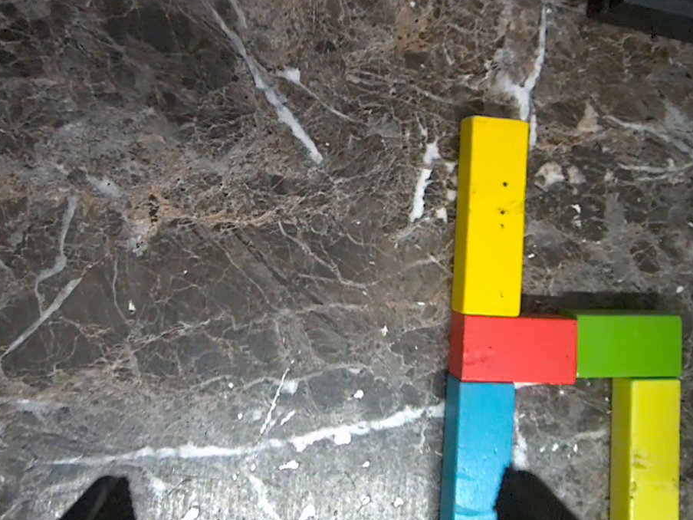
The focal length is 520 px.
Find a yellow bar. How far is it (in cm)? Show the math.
Position in the image: (644, 399)
Edge pixels: (610, 474), (678, 475)
Apparent size = √((678 − 610)² + (475 − 474)²) = 68 px
True size ≈ 3.3 cm
Distance from the camera = focal length × true size ÷ apparent size = 520 × 3.3 ÷ 68 = 25.2 cm
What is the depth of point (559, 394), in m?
0.268
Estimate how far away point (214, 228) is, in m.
0.242
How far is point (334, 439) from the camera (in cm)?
24.8
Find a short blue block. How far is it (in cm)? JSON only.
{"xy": [481, 403], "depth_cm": 24.5}
